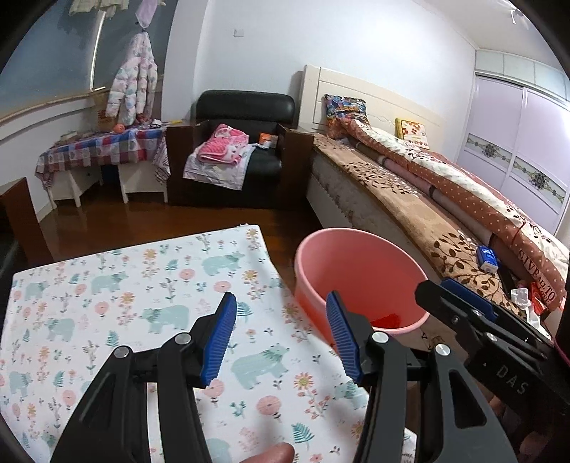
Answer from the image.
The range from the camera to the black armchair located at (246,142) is 136 centimetres.
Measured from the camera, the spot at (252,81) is 151 centimetres away.
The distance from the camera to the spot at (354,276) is 42 centimetres.
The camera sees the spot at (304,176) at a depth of 135 centimetres.
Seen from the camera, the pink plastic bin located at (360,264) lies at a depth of 41 centimetres.
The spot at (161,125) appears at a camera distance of 116 centimetres.
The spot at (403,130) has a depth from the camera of 168 centimetres.
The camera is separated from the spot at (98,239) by 99 centimetres.
